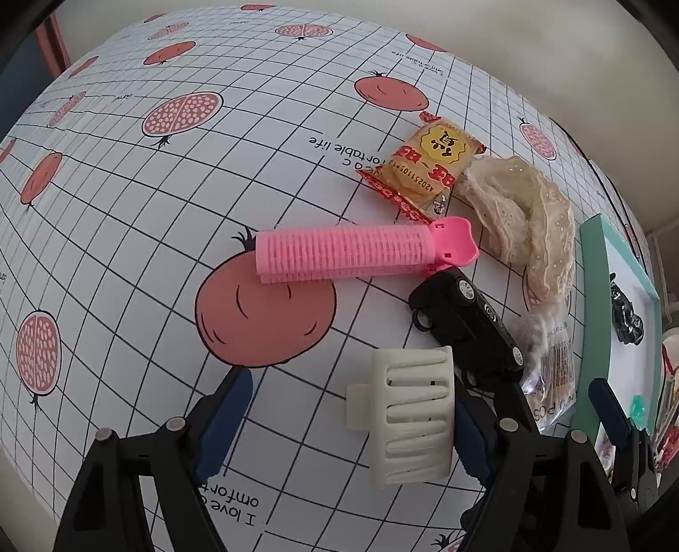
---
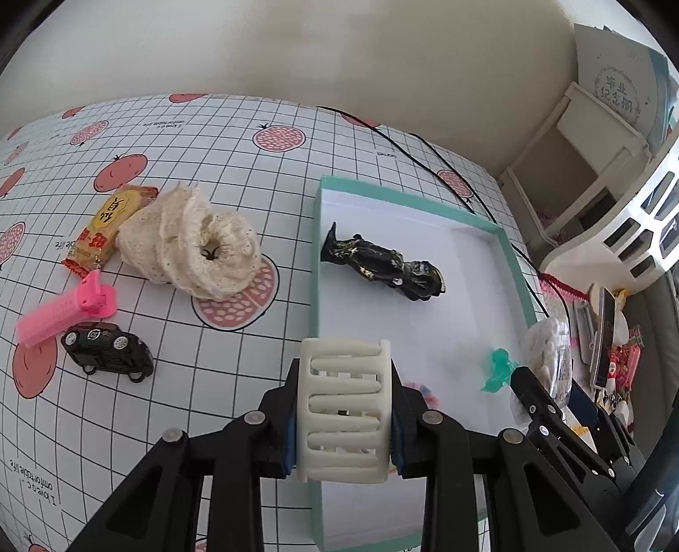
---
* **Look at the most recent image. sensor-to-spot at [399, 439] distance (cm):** 7.3
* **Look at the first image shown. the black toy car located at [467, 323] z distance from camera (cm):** 12.2
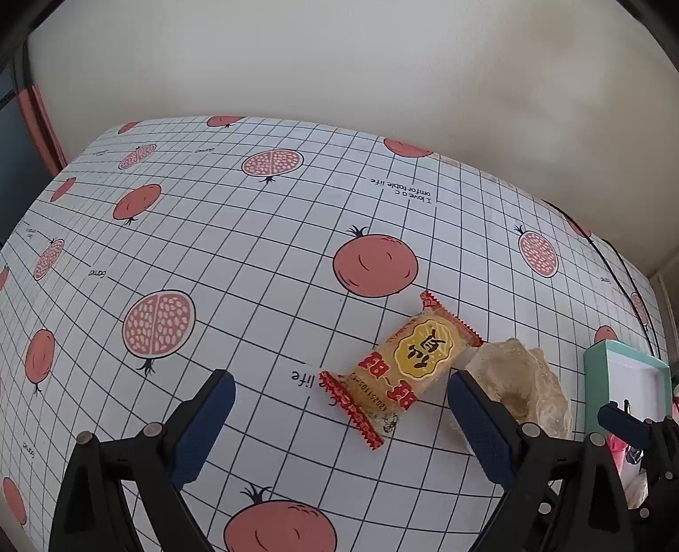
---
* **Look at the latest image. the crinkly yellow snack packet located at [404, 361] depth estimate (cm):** 16.2
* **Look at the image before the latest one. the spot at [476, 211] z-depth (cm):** 37.6
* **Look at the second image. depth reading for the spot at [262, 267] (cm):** 22.1
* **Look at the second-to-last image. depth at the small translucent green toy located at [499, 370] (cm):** 22.2
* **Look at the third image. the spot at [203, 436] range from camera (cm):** 6.8
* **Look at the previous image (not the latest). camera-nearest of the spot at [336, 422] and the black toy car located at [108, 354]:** spot at [336, 422]
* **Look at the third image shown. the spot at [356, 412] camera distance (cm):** 15.4
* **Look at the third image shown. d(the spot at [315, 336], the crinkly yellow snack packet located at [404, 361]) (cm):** 6.7
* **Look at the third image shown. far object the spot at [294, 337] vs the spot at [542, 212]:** spot at [542, 212]
